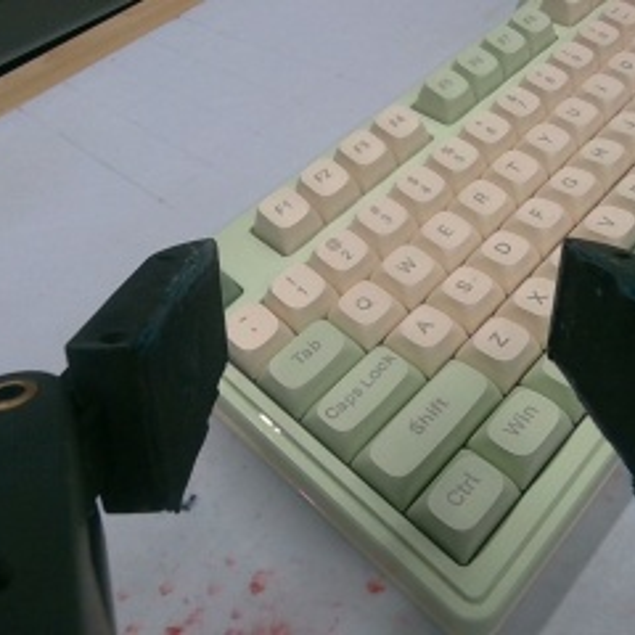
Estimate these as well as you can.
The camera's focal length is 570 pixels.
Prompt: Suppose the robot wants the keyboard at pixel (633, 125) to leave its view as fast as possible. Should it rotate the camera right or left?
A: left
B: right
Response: A

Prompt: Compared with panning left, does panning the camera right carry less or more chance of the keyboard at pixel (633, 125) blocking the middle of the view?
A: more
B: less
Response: A

